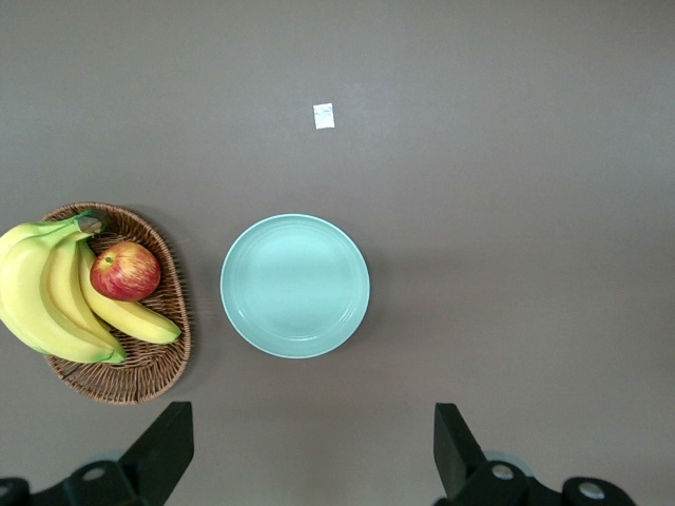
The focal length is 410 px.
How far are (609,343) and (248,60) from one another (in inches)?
24.70

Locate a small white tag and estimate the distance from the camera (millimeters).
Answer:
[324, 117], 522 millimeters

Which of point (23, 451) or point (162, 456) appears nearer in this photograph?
point (162, 456)

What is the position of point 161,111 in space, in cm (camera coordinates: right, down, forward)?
(-22.9, -18.8, 52.0)

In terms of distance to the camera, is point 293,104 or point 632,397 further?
point 632,397

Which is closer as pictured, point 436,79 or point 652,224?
point 436,79

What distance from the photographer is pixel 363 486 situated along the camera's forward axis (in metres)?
0.627

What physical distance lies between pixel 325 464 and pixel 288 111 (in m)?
0.513

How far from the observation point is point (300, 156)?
1.746 feet

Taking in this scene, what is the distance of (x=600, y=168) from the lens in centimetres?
53.5

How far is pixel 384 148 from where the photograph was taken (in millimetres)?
530

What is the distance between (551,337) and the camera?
581 millimetres

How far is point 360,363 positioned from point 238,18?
1.576 feet

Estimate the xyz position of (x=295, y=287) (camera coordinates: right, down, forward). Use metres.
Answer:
(-0.062, 0.041, 0.563)

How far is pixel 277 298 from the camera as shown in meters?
0.565

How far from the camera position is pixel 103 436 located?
2.001 ft

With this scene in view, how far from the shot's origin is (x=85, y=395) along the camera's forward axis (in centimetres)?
55.6

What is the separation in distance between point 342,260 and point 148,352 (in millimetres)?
304
